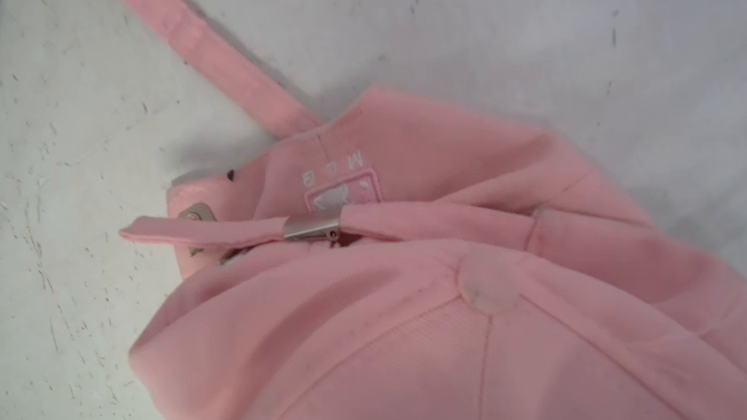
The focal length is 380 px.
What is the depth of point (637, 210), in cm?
11.9
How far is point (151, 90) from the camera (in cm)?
16.5
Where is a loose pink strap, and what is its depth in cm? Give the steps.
Pixel: (179, 28)
Endpoints: (169, 45), (200, 12)
Apparent span = √((200 - 169)² + (45 - 12)²) = 45 px
Real span ≈ 1.8 cm
Distance from the camera = focal length × real span / apparent span = 380 × 1.8 / 45 = 15.2 cm
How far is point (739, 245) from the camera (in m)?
0.130
